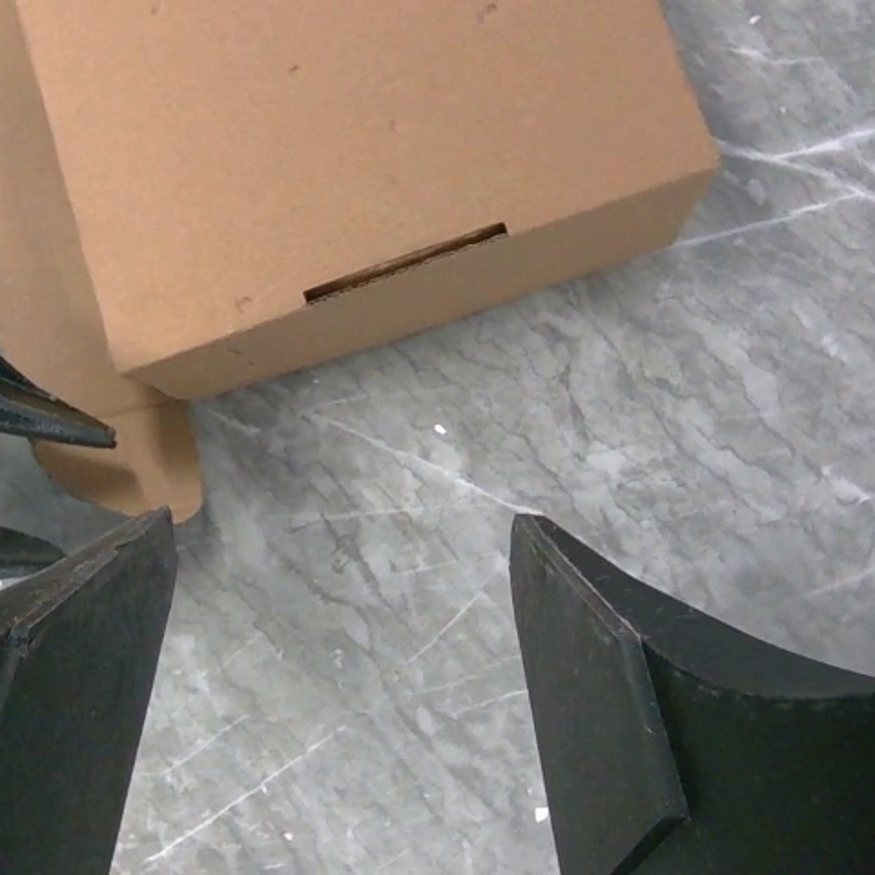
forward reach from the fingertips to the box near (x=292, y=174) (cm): 12
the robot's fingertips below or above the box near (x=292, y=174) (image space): below
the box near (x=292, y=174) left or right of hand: left
